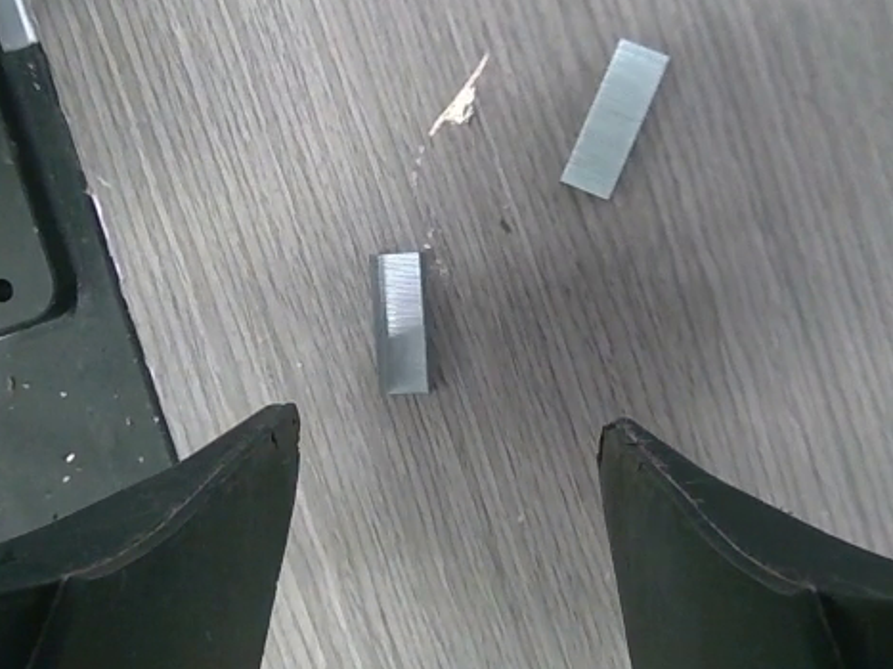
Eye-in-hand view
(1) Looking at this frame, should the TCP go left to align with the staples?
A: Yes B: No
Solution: A: Yes
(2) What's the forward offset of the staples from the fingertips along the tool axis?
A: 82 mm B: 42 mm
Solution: B: 42 mm
